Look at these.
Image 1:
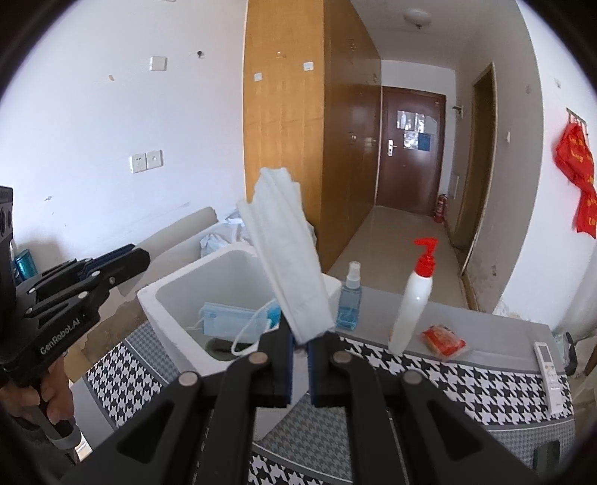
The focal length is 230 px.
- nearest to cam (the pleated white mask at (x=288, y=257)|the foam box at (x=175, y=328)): pleated white mask
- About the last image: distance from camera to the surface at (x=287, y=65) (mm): 1044
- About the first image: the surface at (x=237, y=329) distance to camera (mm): 257
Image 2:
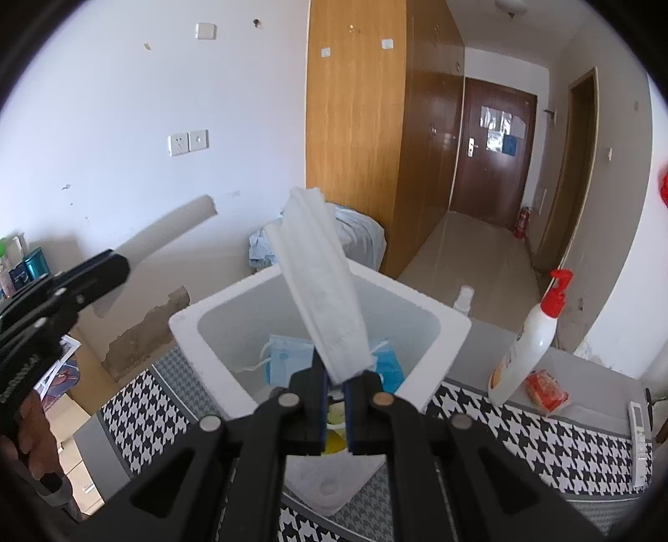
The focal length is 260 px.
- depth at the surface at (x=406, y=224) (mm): 1596
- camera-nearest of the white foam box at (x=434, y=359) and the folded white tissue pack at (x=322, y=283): folded white tissue pack
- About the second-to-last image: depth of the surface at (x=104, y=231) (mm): 748
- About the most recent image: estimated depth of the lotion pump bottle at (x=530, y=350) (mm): 220
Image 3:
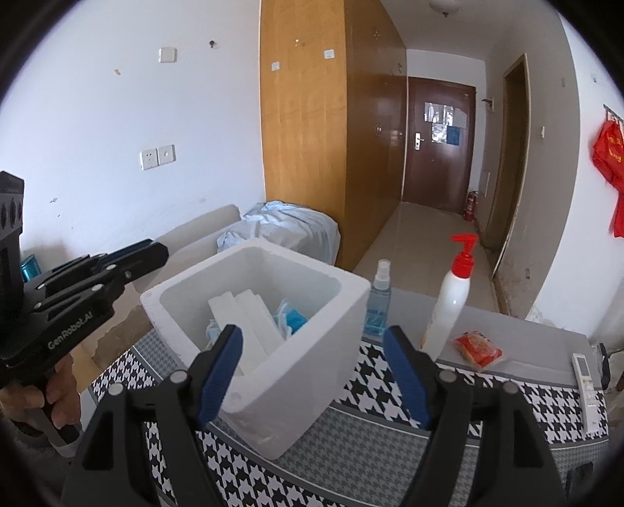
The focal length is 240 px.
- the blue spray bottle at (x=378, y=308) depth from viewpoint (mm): 351
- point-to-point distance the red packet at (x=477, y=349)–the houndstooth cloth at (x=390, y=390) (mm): 159
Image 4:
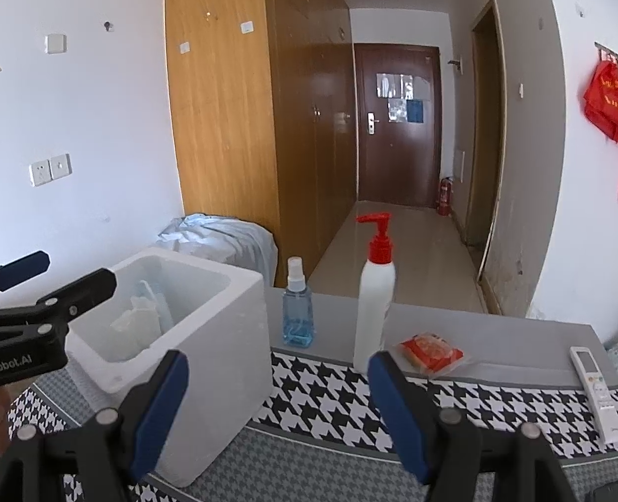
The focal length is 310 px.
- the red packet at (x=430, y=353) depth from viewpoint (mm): 360
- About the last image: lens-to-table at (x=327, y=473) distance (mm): 238
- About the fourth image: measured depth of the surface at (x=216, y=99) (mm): 1297
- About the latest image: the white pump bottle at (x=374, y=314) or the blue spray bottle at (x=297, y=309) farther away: blue spray bottle
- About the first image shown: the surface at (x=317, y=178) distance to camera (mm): 1331
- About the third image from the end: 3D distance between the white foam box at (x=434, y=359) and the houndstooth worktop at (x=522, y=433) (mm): 248
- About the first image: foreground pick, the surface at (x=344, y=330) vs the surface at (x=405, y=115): surface at (x=344, y=330)
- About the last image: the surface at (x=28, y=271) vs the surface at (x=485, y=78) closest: surface at (x=28, y=271)
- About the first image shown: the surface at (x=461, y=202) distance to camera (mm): 2129
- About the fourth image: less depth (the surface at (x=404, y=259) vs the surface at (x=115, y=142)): surface at (x=115, y=142)
